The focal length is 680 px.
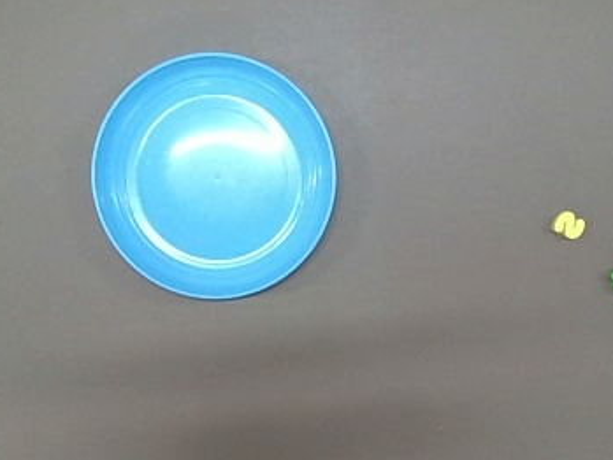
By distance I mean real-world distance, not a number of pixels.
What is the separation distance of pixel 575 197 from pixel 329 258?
0.710ft

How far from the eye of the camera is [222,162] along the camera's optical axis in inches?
22.52

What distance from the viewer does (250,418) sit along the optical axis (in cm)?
58.9

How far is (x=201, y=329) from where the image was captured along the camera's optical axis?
58.4 cm

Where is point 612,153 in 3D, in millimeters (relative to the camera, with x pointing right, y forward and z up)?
(259, 587, 64)

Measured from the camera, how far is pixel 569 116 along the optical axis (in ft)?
1.918

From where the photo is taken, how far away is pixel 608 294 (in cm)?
59.3

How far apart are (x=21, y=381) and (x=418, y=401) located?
349mm

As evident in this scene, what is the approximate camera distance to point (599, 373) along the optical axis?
0.596 meters

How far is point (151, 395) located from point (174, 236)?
14.3cm

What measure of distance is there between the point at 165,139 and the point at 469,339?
311 millimetres

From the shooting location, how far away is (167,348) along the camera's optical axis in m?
0.584

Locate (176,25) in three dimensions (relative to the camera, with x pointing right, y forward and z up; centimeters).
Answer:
(-10.7, 57.1, 16.7)

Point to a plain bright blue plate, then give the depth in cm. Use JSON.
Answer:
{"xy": [215, 174], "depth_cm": 57.2}

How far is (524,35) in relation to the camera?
0.580 metres
